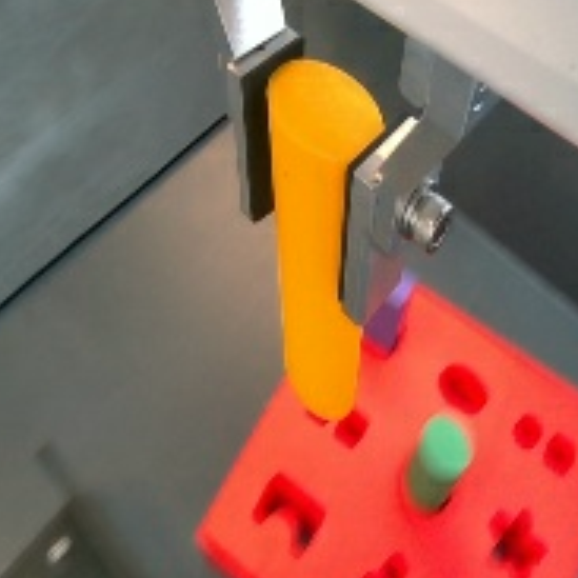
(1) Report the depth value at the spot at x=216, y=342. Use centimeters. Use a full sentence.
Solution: The z-distance from the camera to the spot at x=216, y=342 is 45.5cm.
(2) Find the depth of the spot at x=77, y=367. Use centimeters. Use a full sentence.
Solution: Measured from the camera, the spot at x=77, y=367 is 44.1cm away.
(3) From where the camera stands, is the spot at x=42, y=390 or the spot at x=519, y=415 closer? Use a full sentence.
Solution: Between the spot at x=42, y=390 and the spot at x=519, y=415, the one more in the foreground is the spot at x=519, y=415.
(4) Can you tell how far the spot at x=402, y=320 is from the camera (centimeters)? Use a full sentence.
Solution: The spot at x=402, y=320 sits 38.4cm from the camera.
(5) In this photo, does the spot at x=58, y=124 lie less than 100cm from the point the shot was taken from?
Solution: Yes
